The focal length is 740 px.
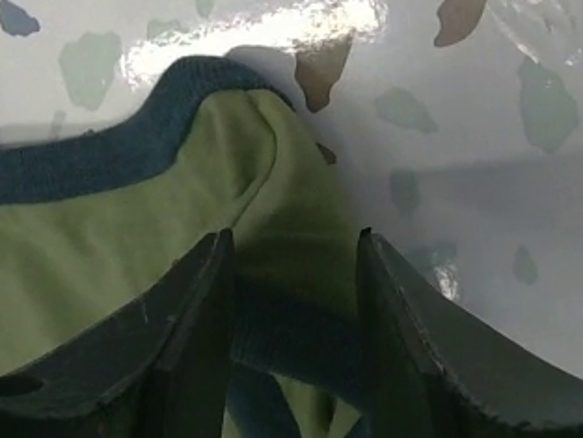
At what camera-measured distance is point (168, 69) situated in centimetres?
17.1

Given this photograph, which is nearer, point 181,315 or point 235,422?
point 181,315

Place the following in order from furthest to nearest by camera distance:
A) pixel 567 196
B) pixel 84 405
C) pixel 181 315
1. pixel 567 196
2. pixel 181 315
3. pixel 84 405

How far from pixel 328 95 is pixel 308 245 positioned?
3.5cm

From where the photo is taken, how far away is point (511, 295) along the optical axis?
0.164 metres

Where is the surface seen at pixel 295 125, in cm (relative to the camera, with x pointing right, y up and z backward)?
(0.1, 2.1, -16.6)

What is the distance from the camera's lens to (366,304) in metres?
0.132

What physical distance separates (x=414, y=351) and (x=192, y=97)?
10.2 cm

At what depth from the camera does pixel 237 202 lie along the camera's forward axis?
17.6 cm

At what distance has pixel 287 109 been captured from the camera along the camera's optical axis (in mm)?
167

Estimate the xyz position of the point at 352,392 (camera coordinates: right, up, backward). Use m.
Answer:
(0.014, -0.040, -0.172)

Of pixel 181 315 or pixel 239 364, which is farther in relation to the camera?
pixel 239 364

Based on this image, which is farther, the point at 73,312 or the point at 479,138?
the point at 73,312

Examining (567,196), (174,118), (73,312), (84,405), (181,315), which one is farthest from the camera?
(73,312)

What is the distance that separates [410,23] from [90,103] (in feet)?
0.299

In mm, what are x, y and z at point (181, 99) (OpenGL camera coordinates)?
(-26, 28, -172)

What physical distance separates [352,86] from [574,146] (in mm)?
49

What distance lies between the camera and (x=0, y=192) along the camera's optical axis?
208 millimetres

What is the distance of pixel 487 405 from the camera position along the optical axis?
0.065 m

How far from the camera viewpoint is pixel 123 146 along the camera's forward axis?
0.187 m

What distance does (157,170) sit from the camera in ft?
0.612

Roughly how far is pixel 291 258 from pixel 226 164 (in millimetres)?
27

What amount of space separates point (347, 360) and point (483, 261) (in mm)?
38
